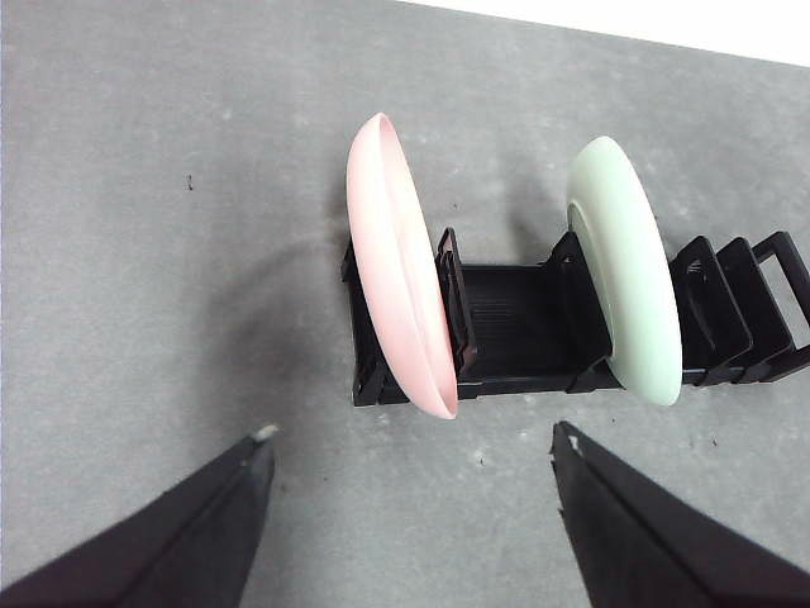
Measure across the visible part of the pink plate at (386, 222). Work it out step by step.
Actual span ≈ 16.5 cm
Edges: (365, 125), (428, 412)
Apparent span = √((428 - 365)² + (412 - 125)²) = 294 px
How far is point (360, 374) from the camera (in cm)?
41.8
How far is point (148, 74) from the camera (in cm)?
52.3
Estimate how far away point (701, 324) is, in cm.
51.3
